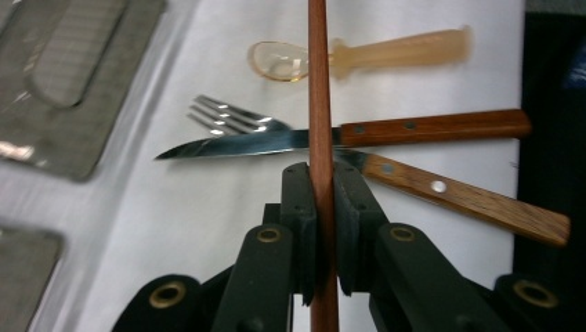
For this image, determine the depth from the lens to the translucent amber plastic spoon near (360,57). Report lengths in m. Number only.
0.178
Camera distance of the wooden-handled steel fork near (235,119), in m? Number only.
0.184
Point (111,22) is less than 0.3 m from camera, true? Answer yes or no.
yes
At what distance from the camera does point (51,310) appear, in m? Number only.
0.164
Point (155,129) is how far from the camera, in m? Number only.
0.193
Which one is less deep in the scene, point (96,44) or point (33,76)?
point (33,76)
